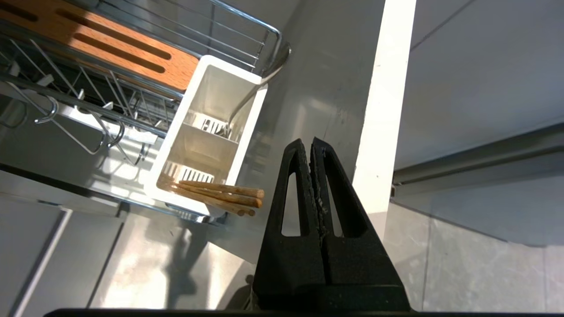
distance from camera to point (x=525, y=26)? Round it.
I'd say 39 centimeters.
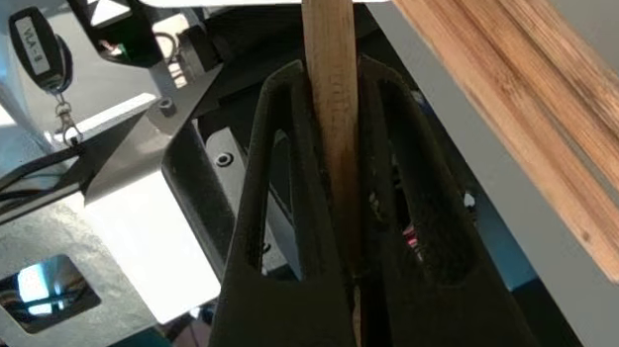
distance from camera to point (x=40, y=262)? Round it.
I'd say 40 centimeters.
